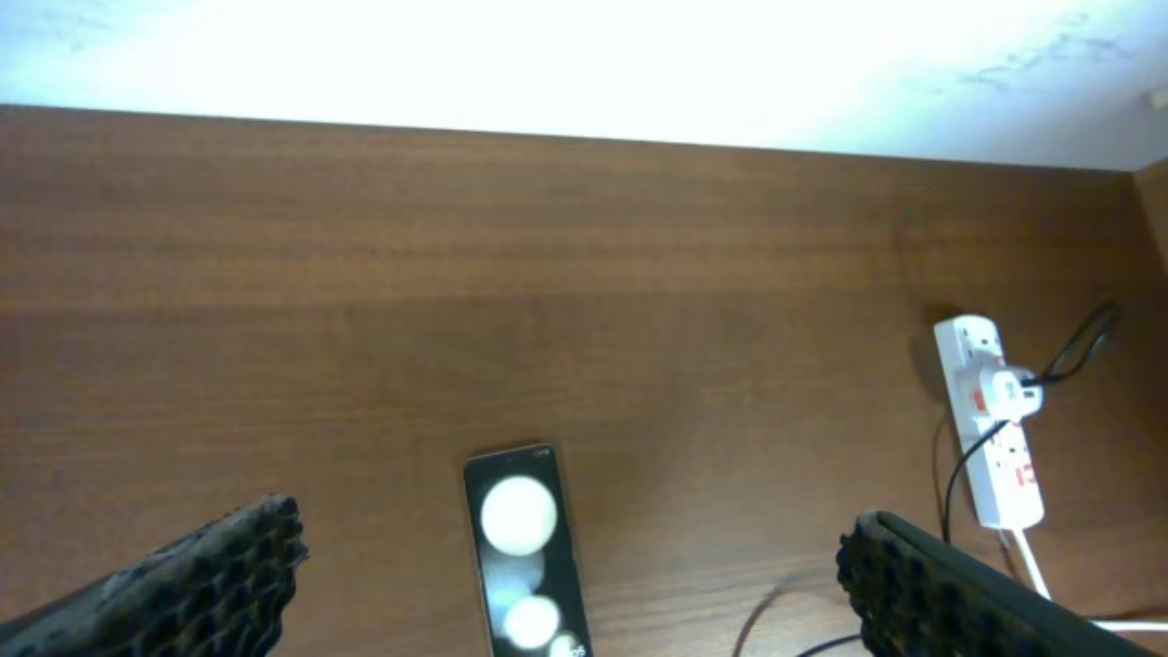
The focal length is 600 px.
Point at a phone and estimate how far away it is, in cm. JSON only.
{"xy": [533, 601], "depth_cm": 42.3}
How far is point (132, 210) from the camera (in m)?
0.411
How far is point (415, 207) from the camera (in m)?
0.475
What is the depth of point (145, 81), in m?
0.400
